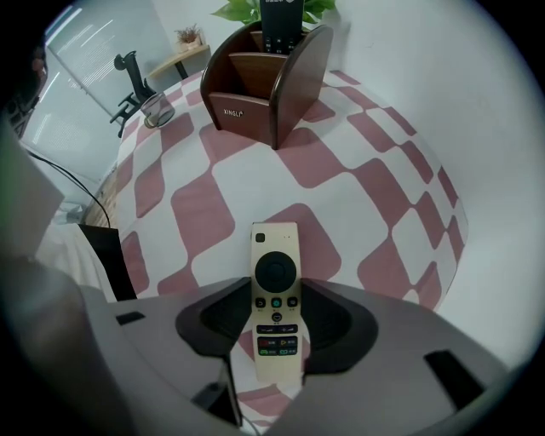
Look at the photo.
Q: What is the distance between the camera and the surface at (371, 129), in millimetres? A rough figure will do.
A: 163 millimeters
Q: Guess how far the surface at (387, 197) is from the lens. Measure in millimetres. A rough figure will do.
A: 135 millimeters
Q: Which has the larger depth value, the slim cream-coloured plastic remote control at pixel (275, 272) or the red-and-white checked cloth at pixel (366, 183)?
A: the red-and-white checked cloth
Q: What's the camera's distance to the surface at (308, 229), in millimetres? A rough figure will do.
A: 128 millimeters
Q: Which one is more distant from the lens: the surface at (229, 181) or the surface at (322, 109)?
A: the surface at (322, 109)
